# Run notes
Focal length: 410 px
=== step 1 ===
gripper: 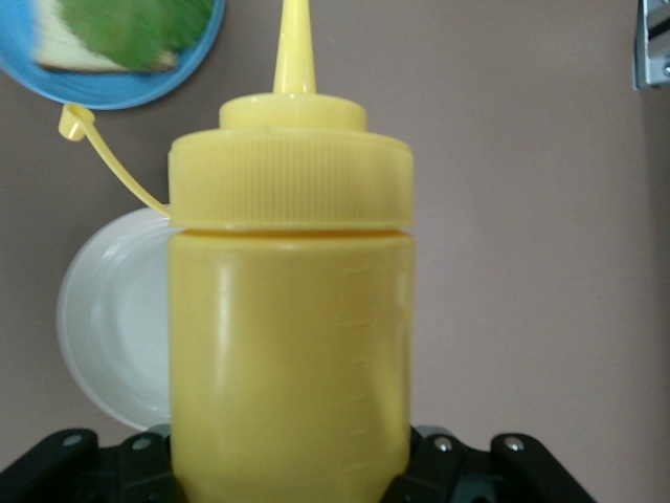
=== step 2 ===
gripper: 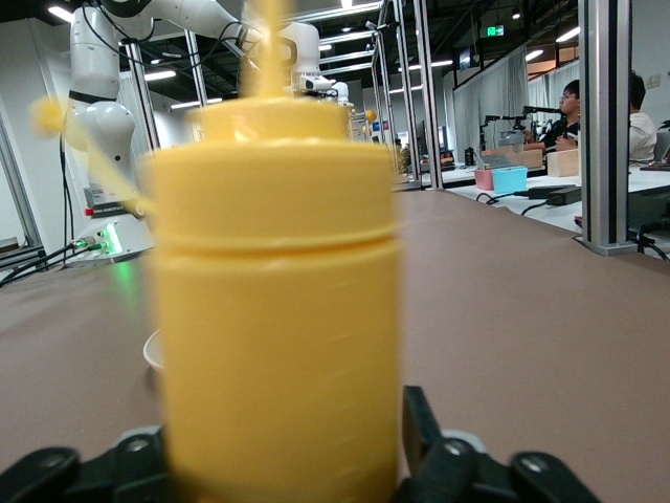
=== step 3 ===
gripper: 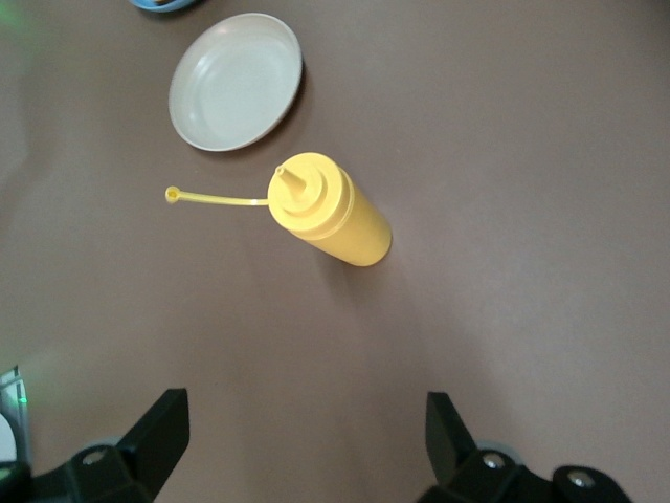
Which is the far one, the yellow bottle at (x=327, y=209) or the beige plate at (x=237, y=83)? the beige plate
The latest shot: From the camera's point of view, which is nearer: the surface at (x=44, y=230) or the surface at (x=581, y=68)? the surface at (x=581, y=68)
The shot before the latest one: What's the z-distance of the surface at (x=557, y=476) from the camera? 0.097 m
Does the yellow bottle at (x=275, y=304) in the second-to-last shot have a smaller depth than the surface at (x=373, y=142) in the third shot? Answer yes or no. yes
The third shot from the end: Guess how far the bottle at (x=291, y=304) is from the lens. 0.081 m
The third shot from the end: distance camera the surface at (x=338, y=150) 0.082 m
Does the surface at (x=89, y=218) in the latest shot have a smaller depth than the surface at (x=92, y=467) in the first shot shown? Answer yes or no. no
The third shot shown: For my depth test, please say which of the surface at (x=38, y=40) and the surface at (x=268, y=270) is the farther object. the surface at (x=38, y=40)
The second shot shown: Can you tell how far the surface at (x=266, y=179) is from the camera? 0.079 m
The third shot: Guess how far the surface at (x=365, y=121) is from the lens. 0.478 m
